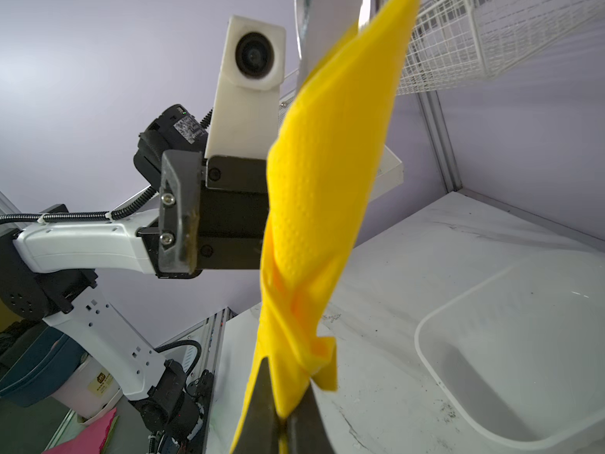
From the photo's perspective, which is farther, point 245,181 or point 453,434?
point 453,434

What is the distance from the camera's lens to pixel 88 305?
0.37 m

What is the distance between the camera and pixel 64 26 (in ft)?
1.61

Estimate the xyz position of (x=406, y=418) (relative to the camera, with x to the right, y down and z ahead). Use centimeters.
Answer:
(13.7, 24.1, 37.3)

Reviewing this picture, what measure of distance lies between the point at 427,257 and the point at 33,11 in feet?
3.10

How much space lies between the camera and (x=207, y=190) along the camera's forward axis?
0.16 metres

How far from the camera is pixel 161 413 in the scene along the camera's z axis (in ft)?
1.46

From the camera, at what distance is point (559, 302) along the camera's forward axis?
1.293 feet

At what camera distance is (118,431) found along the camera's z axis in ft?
1.98

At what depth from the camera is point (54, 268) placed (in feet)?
1.00

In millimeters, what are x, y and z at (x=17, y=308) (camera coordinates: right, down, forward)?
(-385, 104, 322)

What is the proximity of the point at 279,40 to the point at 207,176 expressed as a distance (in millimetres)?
84

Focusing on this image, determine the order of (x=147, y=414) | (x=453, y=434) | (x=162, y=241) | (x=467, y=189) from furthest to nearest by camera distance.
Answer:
(x=467, y=189), (x=147, y=414), (x=453, y=434), (x=162, y=241)

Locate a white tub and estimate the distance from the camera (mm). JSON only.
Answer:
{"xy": [423, 336], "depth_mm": 387}

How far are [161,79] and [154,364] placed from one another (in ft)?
1.81

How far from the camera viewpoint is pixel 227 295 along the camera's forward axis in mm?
798

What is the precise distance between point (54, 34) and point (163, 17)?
0.23 m

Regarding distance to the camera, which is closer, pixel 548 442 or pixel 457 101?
pixel 548 442
